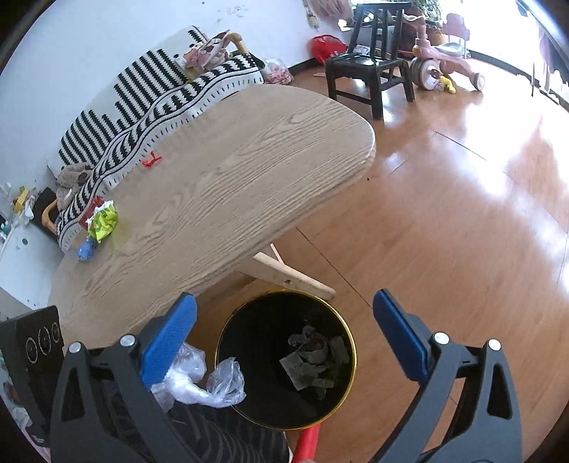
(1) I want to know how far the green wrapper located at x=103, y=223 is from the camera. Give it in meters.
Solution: 0.338 m
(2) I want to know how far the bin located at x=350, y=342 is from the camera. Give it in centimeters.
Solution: 28.2 cm
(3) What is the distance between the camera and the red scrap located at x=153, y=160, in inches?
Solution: 17.8 in
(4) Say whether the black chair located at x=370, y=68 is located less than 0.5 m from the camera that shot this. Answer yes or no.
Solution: no
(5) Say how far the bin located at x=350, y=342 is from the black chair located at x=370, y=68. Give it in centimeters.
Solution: 111.1 cm
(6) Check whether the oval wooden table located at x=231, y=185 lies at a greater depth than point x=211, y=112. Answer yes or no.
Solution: no
